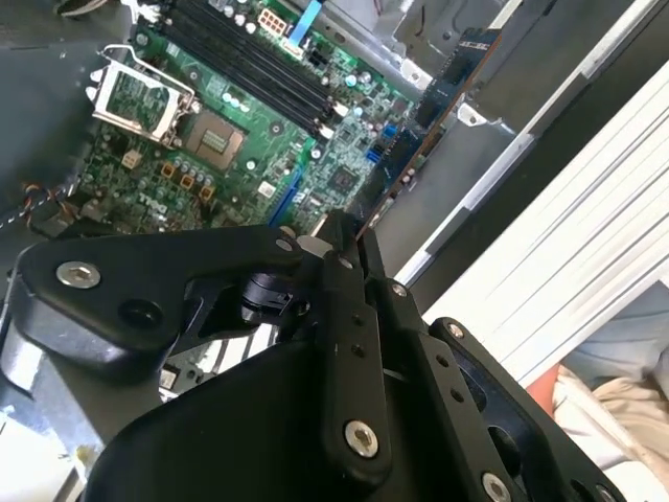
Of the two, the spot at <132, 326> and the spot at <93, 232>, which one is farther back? the spot at <93, 232>
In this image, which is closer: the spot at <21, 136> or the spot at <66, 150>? the spot at <21, 136>
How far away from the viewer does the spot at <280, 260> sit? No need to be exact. about 104 millimetres
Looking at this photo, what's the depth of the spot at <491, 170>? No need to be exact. about 205 millimetres
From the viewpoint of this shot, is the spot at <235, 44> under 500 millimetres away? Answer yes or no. yes
